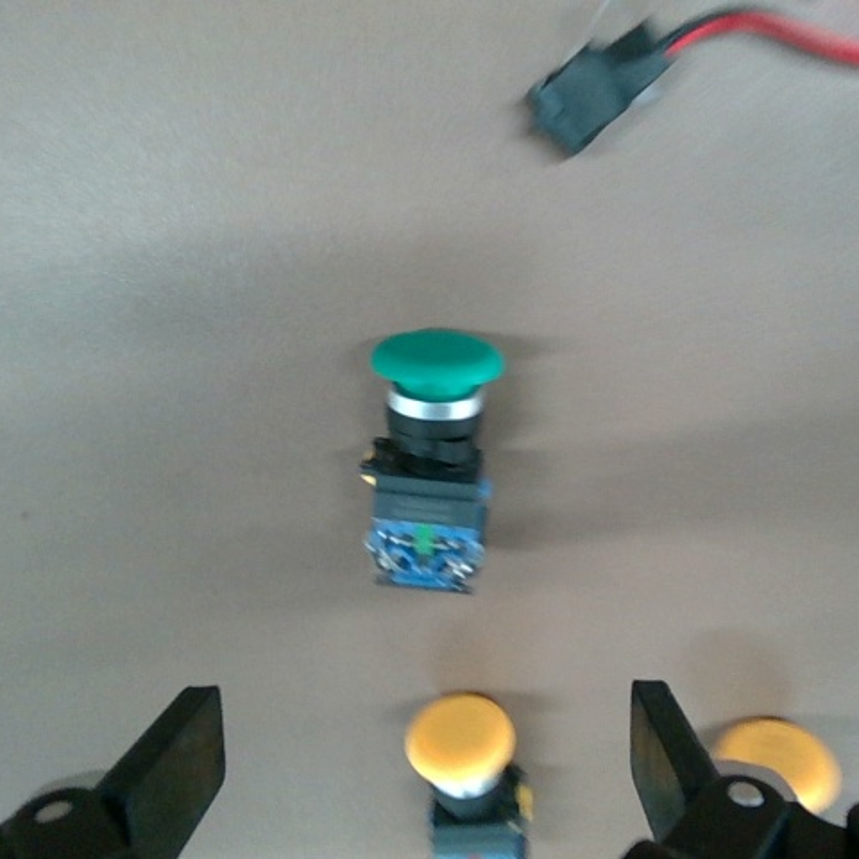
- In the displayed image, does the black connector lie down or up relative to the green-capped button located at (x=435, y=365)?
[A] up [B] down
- [A] up
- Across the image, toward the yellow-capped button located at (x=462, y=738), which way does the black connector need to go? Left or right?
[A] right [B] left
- [B] left
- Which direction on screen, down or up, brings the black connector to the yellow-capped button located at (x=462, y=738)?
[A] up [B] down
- [B] down
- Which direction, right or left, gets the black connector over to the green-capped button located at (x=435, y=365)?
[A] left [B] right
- [A] left
